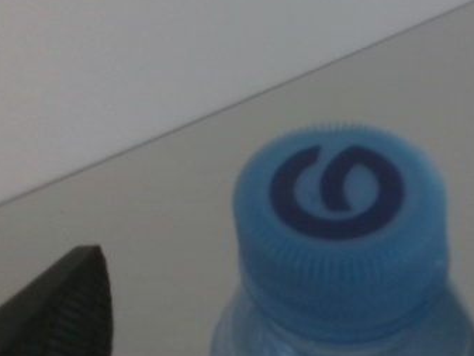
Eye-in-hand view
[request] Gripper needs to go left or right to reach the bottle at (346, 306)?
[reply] right
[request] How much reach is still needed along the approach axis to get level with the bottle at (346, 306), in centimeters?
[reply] 11.6
